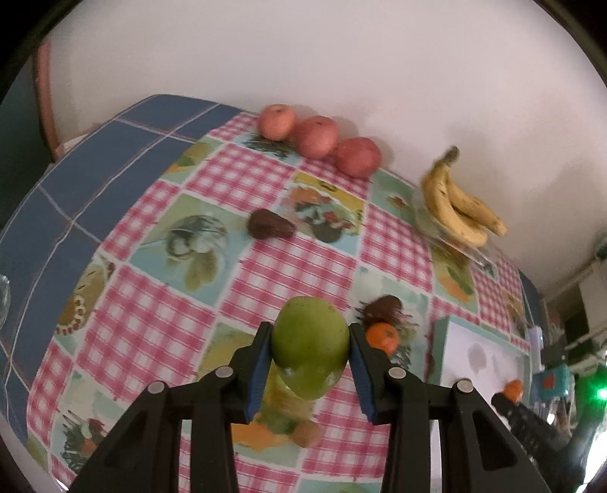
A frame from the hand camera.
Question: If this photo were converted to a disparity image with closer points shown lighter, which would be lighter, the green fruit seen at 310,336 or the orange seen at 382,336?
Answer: the green fruit

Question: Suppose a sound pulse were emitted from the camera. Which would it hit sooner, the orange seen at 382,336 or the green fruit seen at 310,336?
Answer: the green fruit

